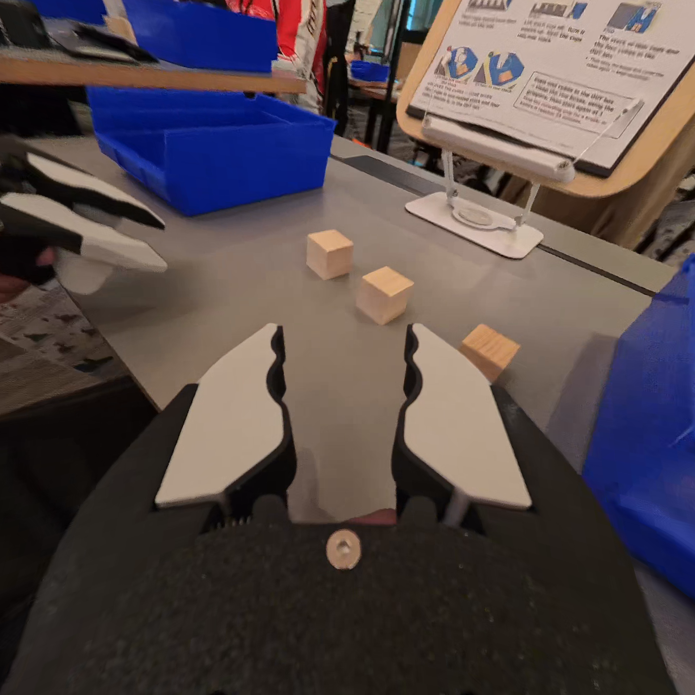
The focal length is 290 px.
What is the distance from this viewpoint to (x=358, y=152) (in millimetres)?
763

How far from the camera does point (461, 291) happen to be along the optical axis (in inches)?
14.63

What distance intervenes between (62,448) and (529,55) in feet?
2.349

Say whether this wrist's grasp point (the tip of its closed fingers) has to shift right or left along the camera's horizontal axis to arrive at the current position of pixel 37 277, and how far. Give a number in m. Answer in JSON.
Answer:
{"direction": "left", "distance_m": 0.223}

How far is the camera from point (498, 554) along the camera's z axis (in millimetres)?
49

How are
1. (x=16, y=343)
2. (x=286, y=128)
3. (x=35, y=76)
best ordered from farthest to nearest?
(x=16, y=343), (x=35, y=76), (x=286, y=128)

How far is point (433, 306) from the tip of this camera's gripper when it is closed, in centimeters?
22.4

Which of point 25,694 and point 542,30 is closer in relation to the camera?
point 25,694

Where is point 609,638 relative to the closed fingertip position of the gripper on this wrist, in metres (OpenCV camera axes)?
(0.040, 0.053, -0.100)

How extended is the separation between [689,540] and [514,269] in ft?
1.199

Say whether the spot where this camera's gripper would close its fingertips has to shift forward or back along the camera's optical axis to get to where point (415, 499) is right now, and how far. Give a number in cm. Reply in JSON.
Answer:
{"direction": "back", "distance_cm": 8.3}

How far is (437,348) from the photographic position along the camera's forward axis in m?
0.108

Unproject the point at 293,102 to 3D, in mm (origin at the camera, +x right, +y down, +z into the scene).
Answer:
(-230, -1049, 1249)

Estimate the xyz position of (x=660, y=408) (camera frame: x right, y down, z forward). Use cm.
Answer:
(17.9, 3.5, 16.7)

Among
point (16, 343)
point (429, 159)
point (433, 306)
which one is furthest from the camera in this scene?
point (429, 159)

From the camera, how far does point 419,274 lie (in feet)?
1.266

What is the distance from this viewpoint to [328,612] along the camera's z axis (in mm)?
42

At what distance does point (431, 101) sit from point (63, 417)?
0.635m

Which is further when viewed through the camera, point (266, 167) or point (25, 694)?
point (266, 167)

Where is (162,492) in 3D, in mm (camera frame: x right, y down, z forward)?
(-39, 30, 61)

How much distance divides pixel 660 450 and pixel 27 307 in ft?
3.070

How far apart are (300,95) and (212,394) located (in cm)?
160.5

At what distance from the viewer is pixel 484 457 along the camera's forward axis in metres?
0.069

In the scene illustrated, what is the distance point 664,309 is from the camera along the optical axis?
0.854 ft

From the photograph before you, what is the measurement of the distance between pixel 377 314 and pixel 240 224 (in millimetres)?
249

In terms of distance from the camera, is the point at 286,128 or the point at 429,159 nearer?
the point at 286,128

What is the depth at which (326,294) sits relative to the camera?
0.326 metres
